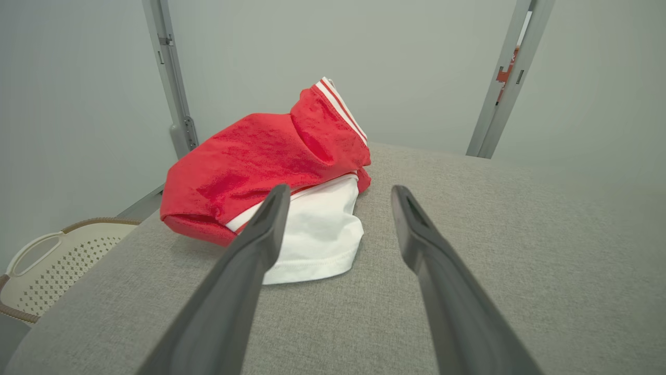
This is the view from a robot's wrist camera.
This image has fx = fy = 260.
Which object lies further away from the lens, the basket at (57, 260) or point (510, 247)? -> The basket at (57, 260).
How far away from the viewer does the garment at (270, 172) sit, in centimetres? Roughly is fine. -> It's roughly 25 cm from the lens.
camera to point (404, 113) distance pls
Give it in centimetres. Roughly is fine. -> 75 cm, roughly.
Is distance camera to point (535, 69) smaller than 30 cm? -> No
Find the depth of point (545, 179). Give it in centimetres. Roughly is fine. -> 40 cm.
